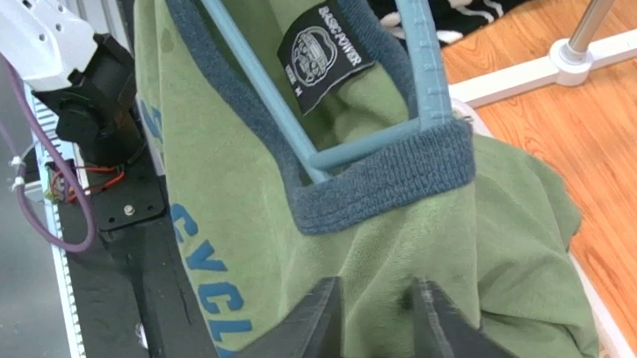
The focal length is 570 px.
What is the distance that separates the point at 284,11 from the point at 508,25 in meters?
0.609

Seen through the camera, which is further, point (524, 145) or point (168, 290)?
point (524, 145)

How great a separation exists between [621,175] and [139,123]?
55.8 cm

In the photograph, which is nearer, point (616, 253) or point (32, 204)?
point (616, 253)

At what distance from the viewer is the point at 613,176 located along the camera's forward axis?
0.634 metres

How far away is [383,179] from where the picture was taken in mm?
152

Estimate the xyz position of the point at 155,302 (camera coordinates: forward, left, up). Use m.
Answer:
(0.574, 0.160, -0.123)

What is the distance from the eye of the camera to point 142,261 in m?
0.597

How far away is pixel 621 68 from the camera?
72.2cm

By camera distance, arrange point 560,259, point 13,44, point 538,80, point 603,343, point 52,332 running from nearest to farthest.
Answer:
point 560,259 < point 603,343 < point 13,44 < point 52,332 < point 538,80

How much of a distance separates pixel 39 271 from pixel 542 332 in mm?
490

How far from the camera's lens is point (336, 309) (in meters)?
0.129

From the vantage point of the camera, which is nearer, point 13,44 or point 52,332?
point 13,44

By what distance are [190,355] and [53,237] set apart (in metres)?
0.192

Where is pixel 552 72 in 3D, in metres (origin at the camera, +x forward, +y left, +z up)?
(0.697, -0.295, 0.135)

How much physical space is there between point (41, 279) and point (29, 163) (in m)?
0.145

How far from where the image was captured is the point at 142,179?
639 millimetres

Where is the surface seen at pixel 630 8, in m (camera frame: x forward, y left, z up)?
(0.782, -0.446, 0.245)

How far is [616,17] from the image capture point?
0.772m

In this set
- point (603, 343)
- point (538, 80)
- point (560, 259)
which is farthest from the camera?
point (538, 80)

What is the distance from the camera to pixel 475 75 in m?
0.723

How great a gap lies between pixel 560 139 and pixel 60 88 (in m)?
0.536

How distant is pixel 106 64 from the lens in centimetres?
55.1
